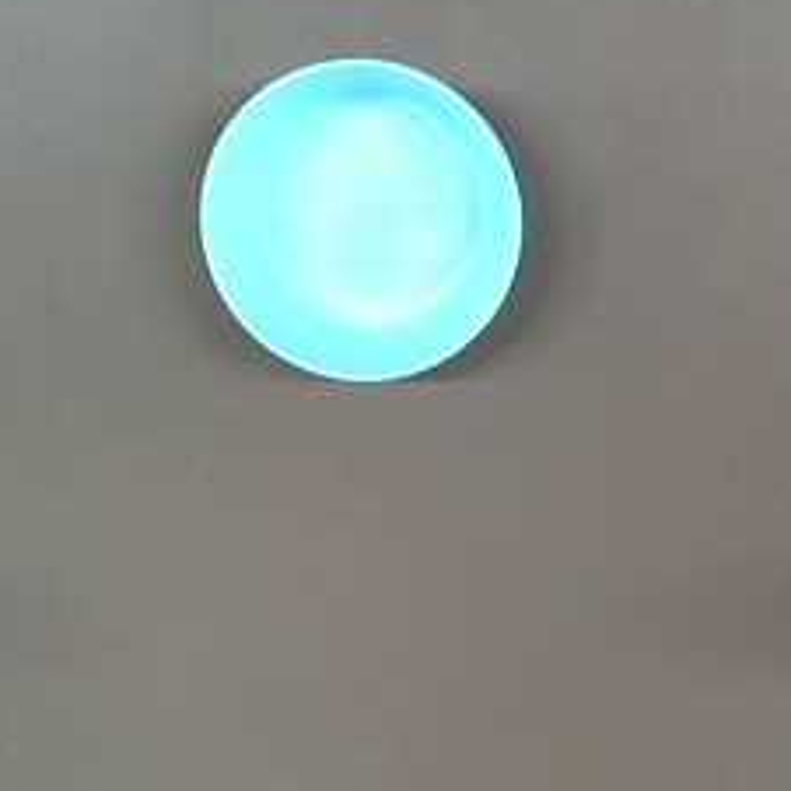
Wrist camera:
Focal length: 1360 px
Operator: Find the true width of the blue bowl. No need to be exact.
Robot: 120 mm
Operator: Find the depth of the blue bowl. No need to be exact.
Robot: 543 mm
